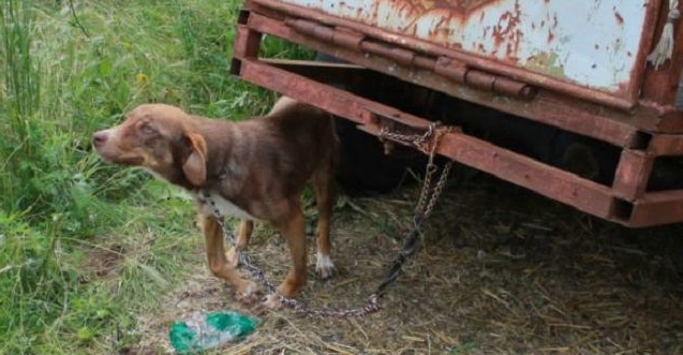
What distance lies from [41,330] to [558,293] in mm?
2482

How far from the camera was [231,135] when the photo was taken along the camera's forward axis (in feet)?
14.4

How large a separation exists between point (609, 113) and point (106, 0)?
5527mm

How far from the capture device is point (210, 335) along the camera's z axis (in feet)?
13.8

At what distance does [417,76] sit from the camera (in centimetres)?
374

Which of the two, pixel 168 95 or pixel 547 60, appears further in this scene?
pixel 168 95

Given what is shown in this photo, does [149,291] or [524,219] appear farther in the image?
[524,219]

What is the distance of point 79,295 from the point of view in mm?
4479

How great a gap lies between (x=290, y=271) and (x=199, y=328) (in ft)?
2.18

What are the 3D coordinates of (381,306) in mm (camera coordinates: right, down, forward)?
(189, 613, 4483)

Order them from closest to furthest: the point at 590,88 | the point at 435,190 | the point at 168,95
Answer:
the point at 590,88, the point at 435,190, the point at 168,95

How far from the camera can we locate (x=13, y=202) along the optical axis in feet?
16.0

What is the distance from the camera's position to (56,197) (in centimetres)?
497

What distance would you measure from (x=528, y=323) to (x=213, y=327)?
57.6 inches

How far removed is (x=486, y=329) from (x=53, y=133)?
2.62 m

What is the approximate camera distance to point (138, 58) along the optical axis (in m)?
6.53

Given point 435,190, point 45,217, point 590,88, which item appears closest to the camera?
point 590,88

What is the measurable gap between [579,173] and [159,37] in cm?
356

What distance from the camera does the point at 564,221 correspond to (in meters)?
5.43

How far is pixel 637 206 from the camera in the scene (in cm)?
298

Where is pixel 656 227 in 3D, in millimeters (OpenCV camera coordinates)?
(1834, 293, 5489)

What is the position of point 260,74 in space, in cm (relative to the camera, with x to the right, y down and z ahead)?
(-38, -49, 443)

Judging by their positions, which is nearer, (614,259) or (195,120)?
(195,120)
